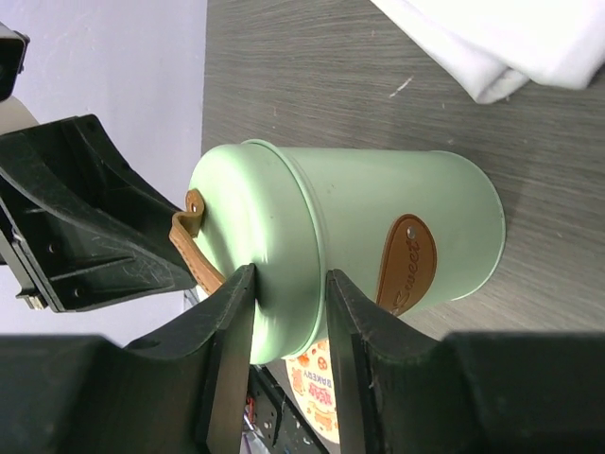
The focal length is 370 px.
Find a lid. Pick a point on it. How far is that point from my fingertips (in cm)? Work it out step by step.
Where the fingertips would meet: at (292, 275), depth ≈ 14.9 cm
Lid: at (257, 222), depth ≈ 14.3 cm
Ahead = object depth - fingertip depth = 14.3 - 14.9 = -0.6 cm
Right of the fingertips ≈ -1.3 cm
Down from the fingertips ≈ -2.1 cm
Straight-line distance = √(ahead² + right² + down²) = √((-0.6)² + (-1.3)² + (-2.1)²) = 2.5 cm
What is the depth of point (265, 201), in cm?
14.5
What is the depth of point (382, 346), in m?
0.07
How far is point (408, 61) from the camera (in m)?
0.27
